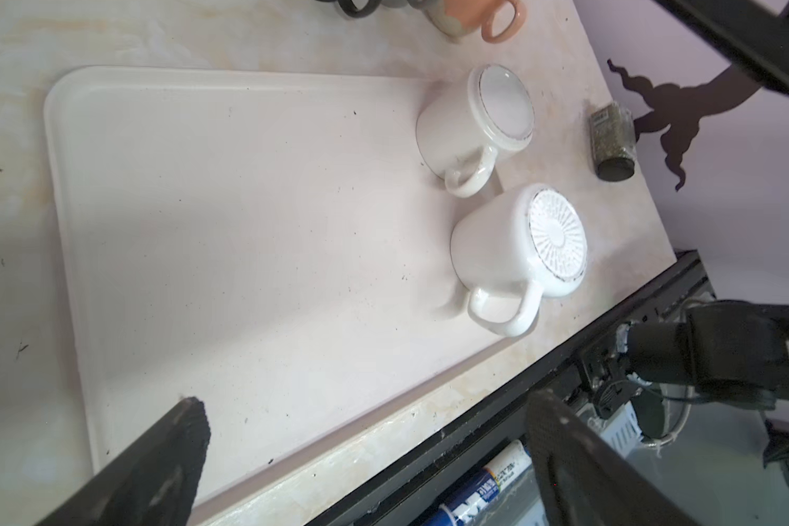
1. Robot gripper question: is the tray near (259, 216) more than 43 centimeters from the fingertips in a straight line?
No
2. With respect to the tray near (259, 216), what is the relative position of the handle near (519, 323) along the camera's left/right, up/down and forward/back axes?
19.5 centimeters to the right / 7.5 centimeters down / 0.1 centimeters back
